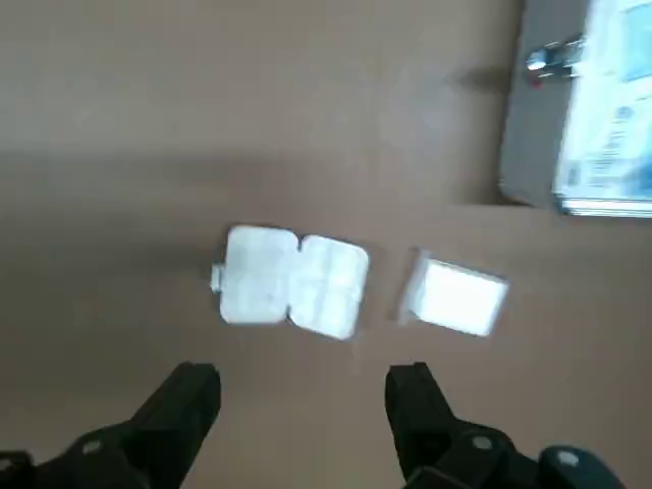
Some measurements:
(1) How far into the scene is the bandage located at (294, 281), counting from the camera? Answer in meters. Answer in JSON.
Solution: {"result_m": 0.445}
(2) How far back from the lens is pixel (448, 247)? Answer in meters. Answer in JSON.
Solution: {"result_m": 0.456}
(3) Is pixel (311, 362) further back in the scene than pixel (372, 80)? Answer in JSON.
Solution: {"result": true}
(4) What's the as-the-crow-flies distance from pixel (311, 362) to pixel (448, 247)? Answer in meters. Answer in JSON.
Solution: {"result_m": 0.216}
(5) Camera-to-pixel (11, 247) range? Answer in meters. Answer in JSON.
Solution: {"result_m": 0.429}
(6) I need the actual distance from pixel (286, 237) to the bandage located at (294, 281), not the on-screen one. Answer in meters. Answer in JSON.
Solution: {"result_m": 0.051}
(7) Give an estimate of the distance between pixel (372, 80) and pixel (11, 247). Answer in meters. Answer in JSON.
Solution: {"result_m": 0.429}
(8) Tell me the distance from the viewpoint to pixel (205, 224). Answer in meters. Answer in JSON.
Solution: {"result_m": 0.434}
